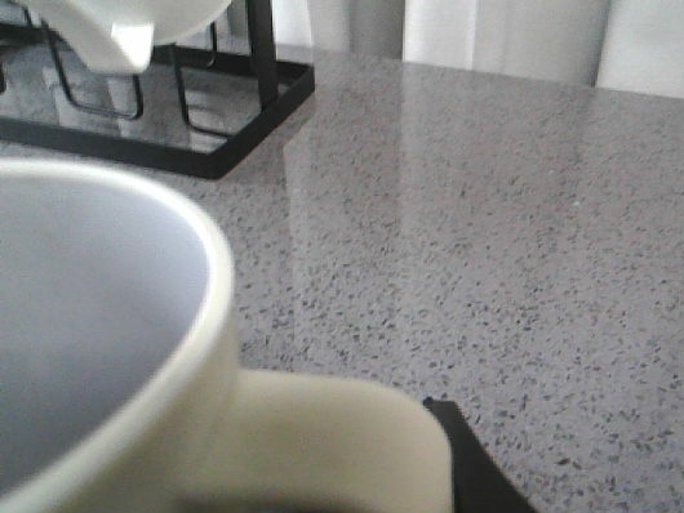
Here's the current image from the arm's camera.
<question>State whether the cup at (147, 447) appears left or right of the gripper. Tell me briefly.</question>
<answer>Going by the photo, left.</answer>
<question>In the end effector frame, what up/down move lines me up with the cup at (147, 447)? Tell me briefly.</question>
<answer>Should be 3.3 cm up.</answer>
